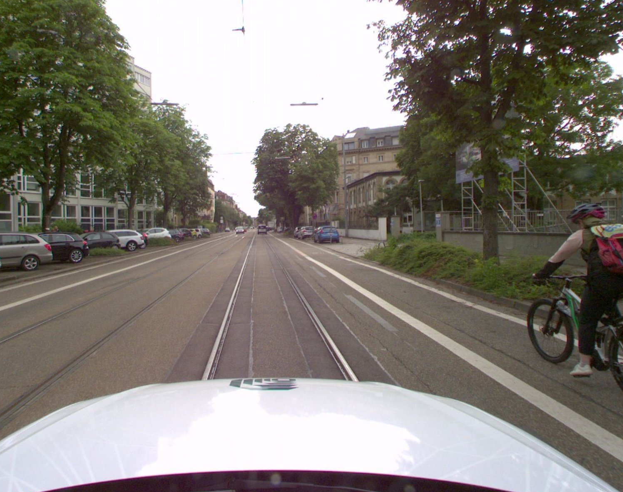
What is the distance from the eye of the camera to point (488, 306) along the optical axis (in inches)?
326

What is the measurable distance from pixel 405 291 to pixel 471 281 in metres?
1.91

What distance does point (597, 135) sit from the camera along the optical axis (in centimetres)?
3849

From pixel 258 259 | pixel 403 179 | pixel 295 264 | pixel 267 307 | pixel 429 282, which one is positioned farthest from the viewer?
pixel 403 179

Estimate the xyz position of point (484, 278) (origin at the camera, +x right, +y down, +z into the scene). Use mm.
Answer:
(3777, 697, 9702)

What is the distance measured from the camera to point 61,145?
1783 centimetres

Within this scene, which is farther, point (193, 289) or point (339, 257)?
point (339, 257)

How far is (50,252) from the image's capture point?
14.8 metres

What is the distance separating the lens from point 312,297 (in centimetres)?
865

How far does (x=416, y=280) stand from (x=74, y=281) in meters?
9.85

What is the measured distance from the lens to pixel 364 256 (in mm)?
20124

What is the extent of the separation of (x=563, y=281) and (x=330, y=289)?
5.71 meters

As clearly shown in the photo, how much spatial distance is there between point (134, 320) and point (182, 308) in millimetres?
1063

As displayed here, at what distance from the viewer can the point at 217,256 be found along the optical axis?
20.4m

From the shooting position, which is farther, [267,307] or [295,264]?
[295,264]

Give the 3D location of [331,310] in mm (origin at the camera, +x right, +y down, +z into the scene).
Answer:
(314, 1106, 7259)

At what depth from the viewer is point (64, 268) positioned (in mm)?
14951

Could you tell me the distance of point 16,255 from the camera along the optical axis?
13731mm

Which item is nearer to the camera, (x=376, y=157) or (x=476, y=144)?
(x=476, y=144)

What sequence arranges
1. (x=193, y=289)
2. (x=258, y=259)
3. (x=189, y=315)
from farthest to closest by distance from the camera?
(x=258, y=259) → (x=193, y=289) → (x=189, y=315)

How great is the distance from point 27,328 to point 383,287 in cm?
764

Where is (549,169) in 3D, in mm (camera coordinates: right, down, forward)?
(16100, -5258, 30069)

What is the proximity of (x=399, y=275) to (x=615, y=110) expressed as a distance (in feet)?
108
